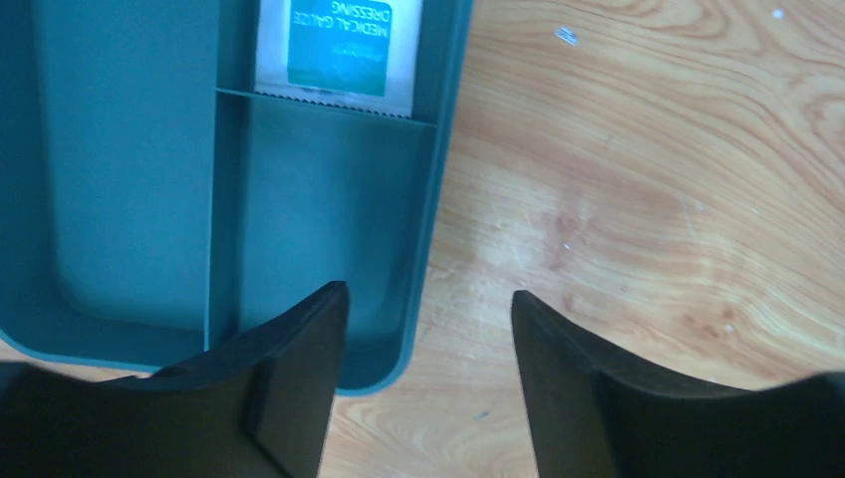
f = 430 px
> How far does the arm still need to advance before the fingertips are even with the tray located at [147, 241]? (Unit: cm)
3.0 centimeters
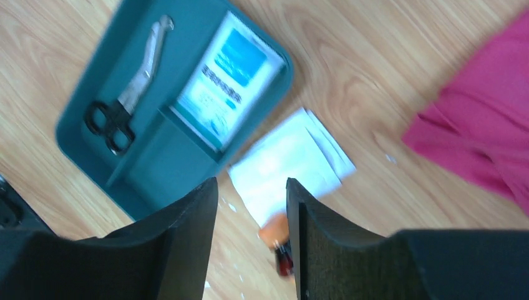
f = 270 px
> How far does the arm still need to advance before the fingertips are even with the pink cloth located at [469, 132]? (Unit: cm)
3.8 centimeters
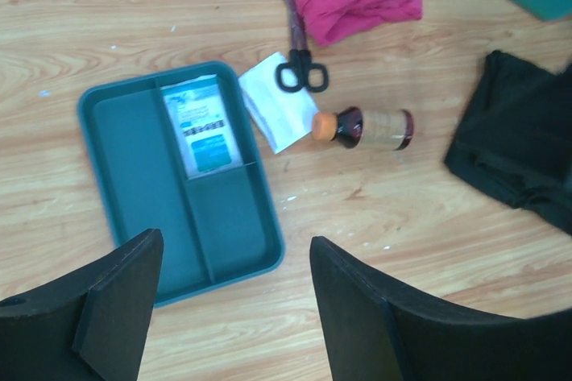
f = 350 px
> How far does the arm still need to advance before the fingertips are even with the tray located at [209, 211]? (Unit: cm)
13.9 centimeters
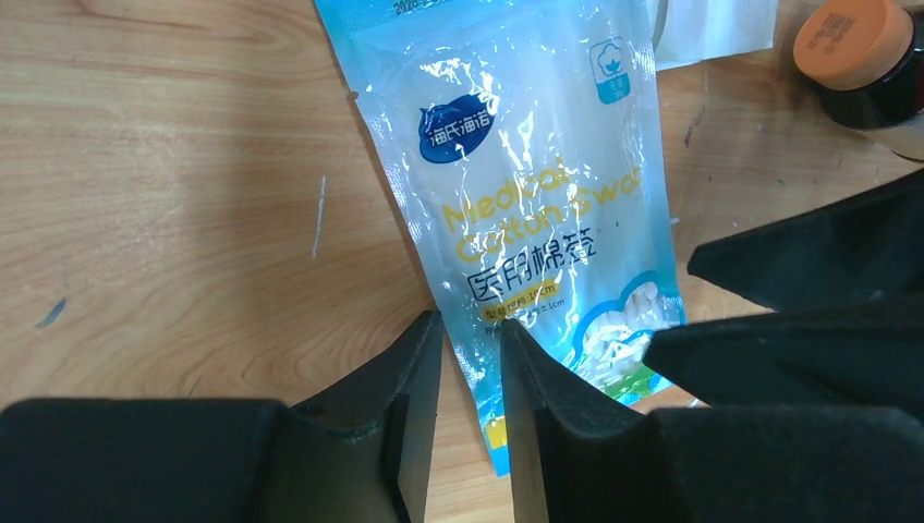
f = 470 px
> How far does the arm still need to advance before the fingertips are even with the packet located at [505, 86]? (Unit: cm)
3.8 centimeters
